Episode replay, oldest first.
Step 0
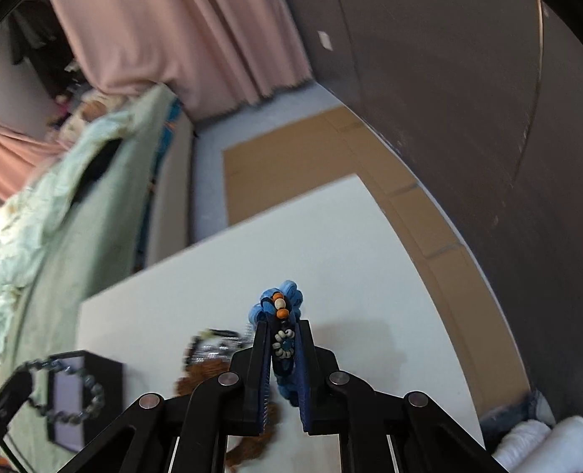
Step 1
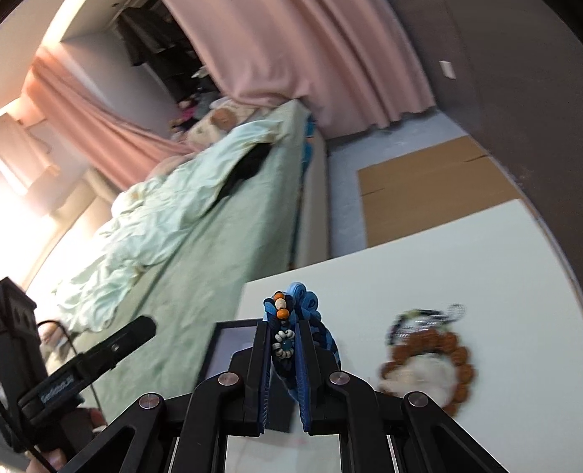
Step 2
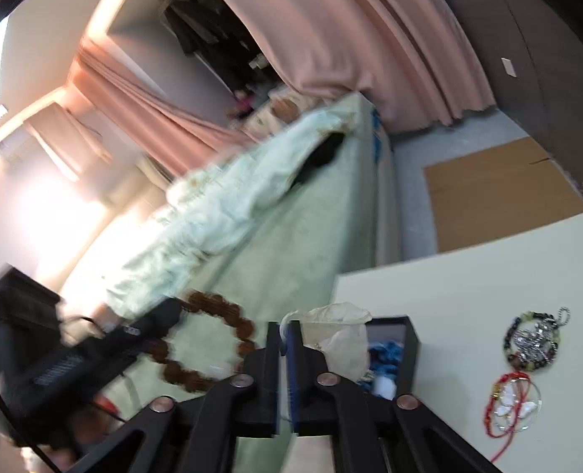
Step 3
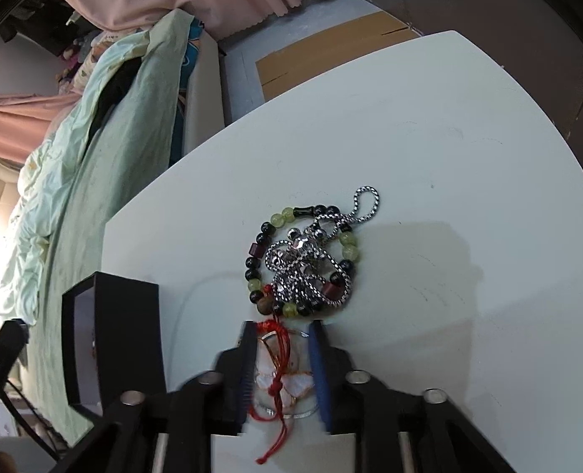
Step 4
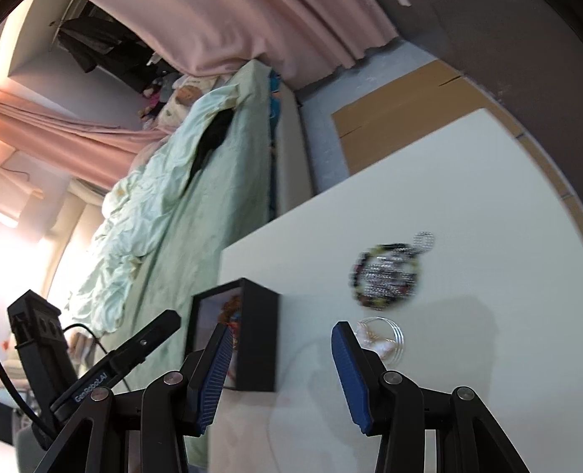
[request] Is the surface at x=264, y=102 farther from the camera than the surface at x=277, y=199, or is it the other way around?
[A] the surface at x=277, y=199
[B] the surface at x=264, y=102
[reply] B
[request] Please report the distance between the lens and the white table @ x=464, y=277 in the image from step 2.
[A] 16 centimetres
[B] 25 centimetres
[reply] B
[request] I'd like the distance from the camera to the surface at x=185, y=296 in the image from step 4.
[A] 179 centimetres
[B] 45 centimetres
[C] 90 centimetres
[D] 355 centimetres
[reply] B
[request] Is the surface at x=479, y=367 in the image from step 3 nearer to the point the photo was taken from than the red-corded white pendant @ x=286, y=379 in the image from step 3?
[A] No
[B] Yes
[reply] B
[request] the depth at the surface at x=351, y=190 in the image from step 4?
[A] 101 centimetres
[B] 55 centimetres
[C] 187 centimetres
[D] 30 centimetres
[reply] D
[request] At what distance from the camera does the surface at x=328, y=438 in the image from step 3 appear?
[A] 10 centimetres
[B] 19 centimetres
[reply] A
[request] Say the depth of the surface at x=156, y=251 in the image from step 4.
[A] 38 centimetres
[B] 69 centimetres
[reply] B
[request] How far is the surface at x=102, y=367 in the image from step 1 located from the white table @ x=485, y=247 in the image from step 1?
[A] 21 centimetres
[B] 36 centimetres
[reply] B
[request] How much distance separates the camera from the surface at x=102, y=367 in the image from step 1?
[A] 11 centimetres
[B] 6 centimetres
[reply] A
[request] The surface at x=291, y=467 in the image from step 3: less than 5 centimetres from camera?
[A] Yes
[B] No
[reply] B
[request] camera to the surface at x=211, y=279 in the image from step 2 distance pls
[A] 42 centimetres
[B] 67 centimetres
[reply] B
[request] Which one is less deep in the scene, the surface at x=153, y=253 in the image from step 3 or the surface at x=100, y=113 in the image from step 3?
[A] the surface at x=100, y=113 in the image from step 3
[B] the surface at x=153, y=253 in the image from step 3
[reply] B
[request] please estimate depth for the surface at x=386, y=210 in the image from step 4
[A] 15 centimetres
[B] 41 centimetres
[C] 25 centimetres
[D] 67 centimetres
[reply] C
